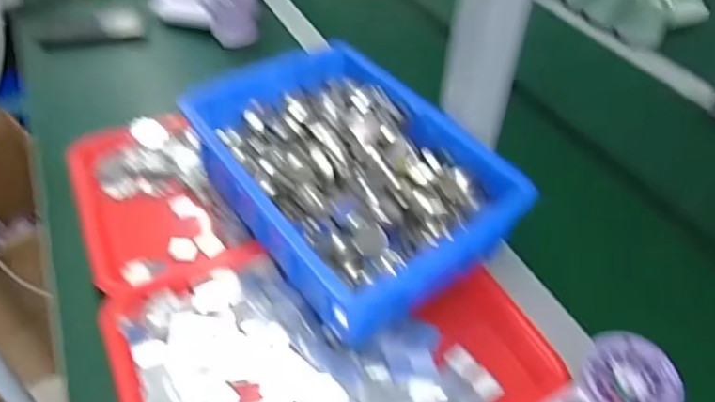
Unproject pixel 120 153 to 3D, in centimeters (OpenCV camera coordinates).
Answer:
(-27.6, -5.5, 65.0)

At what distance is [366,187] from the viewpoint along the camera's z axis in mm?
558

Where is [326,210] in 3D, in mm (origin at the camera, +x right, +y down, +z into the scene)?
(-31, 10, 534)

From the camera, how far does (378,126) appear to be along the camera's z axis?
0.583 m

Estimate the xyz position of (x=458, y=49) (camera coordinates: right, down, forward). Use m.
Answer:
(0.088, -0.134, 0.516)

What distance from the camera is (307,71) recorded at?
2.062ft

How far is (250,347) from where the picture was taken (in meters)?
0.491

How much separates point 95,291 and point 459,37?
0.395 metres

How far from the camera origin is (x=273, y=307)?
514 mm

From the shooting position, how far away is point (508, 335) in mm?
506

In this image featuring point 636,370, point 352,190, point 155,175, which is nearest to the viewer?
point 636,370

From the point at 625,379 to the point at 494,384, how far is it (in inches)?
3.87

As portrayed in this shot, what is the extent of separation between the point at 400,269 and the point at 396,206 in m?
0.070

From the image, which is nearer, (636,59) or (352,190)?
(352,190)

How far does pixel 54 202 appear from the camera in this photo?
0.634 meters

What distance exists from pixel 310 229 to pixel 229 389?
0.161m

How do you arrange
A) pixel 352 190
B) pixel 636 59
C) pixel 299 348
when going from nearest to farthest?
1. pixel 299 348
2. pixel 352 190
3. pixel 636 59

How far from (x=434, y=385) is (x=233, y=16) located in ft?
2.052

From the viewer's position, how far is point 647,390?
0.430 metres

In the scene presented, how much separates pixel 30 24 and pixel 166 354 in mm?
687

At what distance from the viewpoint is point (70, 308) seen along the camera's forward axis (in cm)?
50.0

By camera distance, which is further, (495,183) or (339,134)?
(339,134)

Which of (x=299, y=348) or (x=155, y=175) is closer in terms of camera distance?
(x=299, y=348)
